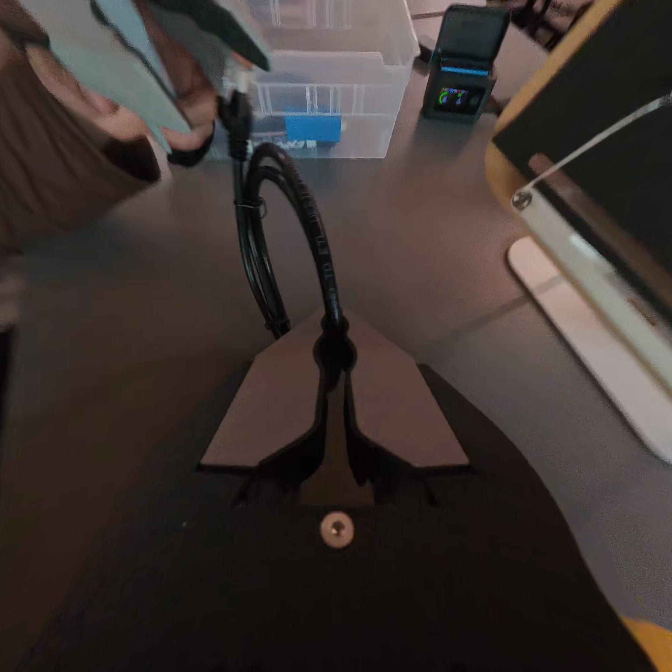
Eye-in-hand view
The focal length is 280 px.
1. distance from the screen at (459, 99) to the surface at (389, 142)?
Around 10.1 cm.
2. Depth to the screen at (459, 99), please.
Around 35.4 cm.
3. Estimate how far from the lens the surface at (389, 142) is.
Around 35.8 cm.
